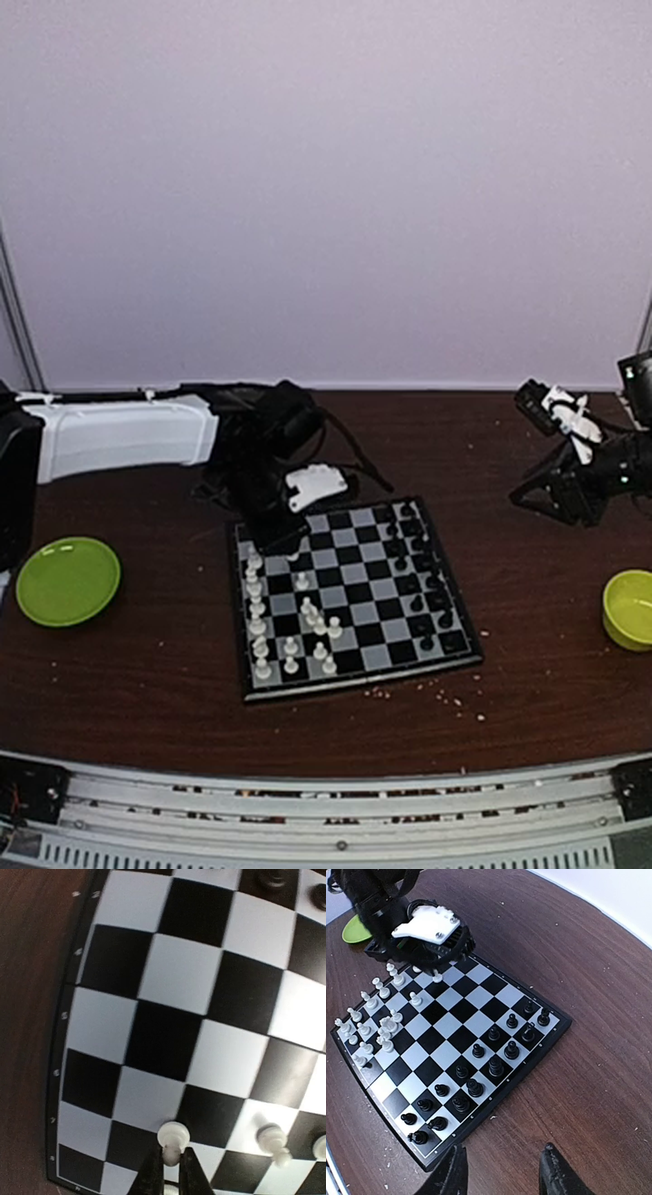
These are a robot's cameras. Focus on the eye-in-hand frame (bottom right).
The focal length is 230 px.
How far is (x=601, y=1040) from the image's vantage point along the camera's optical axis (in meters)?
0.310

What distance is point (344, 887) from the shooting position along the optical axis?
0.600ft

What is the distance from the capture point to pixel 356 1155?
0.863ft

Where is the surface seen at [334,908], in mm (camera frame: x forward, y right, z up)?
(531, -482, 379)

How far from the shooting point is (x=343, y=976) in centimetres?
41.8

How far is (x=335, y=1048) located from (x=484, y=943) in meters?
0.333

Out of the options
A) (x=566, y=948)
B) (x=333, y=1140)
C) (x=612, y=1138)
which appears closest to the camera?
(x=612, y=1138)

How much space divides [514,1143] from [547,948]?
33.0 cm

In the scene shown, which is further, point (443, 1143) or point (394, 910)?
point (443, 1143)

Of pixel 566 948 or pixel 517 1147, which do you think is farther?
pixel 566 948

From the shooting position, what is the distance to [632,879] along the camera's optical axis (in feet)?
1.112

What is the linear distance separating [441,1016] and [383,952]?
0.127 metres

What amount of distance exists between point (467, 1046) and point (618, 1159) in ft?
0.831

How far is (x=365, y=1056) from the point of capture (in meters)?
0.312

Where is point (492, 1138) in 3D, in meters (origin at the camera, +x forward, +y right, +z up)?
(0.266, 0.003, -0.133)

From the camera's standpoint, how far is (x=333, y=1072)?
1.059 feet

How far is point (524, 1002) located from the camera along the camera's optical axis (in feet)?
1.079

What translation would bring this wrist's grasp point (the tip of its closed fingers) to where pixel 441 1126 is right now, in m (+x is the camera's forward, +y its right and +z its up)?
(0.162, -0.062, -0.057)

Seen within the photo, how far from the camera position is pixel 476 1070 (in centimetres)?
29.0

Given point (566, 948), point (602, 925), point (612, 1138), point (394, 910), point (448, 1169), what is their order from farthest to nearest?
point (602, 925)
point (566, 948)
point (612, 1138)
point (394, 910)
point (448, 1169)

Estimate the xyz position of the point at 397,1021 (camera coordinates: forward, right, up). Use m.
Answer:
(0.330, -0.138, 0.016)

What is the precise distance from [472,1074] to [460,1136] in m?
0.080

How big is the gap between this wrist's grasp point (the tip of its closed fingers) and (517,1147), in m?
0.190

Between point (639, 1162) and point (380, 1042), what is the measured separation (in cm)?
38.8

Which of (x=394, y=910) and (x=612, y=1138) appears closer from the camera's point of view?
(x=394, y=910)

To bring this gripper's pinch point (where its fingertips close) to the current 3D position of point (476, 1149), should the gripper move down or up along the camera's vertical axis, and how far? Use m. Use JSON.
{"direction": "down", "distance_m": 0.091}

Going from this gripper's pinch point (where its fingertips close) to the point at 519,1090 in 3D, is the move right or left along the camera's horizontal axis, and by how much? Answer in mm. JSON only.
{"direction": "right", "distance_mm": 34}
